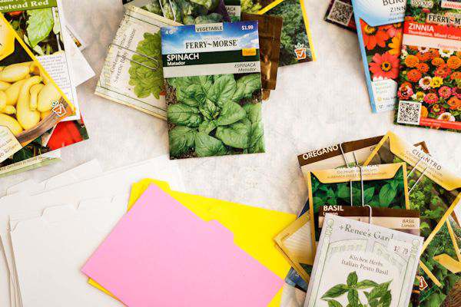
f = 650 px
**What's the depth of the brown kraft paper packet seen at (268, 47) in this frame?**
Relative to the camera, the brown kraft paper packet seen at (268, 47) sits at a depth of 556 mm.

